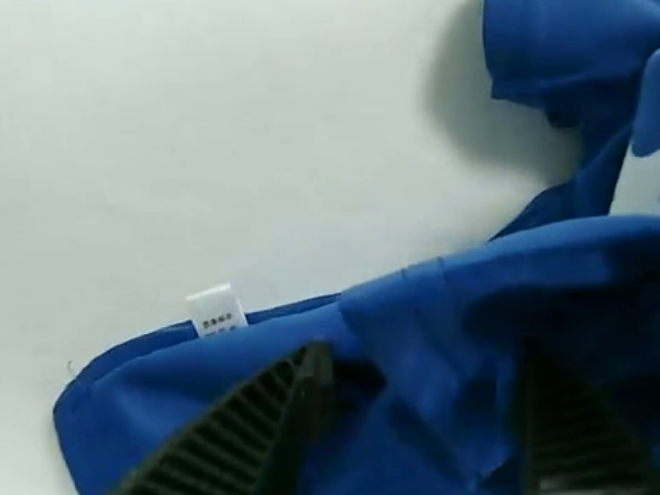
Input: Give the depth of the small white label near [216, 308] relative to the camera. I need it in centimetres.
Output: Close to 20.6 centimetres.
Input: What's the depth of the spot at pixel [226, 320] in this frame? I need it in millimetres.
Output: Around 206 millimetres.
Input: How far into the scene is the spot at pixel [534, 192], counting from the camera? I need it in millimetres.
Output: Roughly 208 millimetres.
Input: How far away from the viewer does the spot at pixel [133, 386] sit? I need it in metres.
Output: Roughly 0.182 metres from the viewpoint.
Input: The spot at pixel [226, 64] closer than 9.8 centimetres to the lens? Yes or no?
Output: No
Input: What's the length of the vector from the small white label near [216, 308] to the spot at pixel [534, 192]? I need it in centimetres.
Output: ~11.3 centimetres
